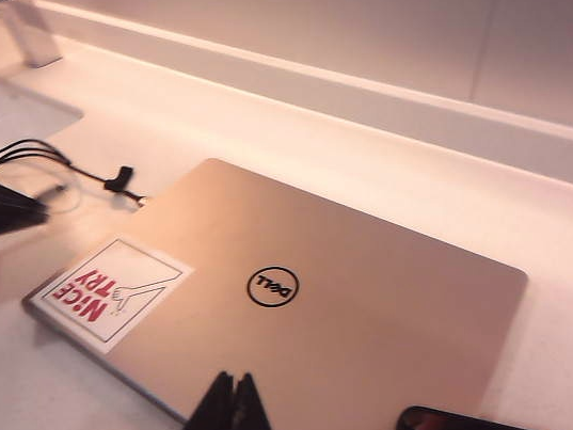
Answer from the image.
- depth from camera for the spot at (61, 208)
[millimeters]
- Approximately 486 mm
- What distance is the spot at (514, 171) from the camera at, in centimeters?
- Approximately 50.3 cm
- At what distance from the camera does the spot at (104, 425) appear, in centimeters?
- Approximately 31.8 cm
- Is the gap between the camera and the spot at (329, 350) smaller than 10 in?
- No
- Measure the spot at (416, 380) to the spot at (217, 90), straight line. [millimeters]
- Approximately 484 mm
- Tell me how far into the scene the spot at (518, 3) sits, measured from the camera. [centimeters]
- Approximately 43.1 cm
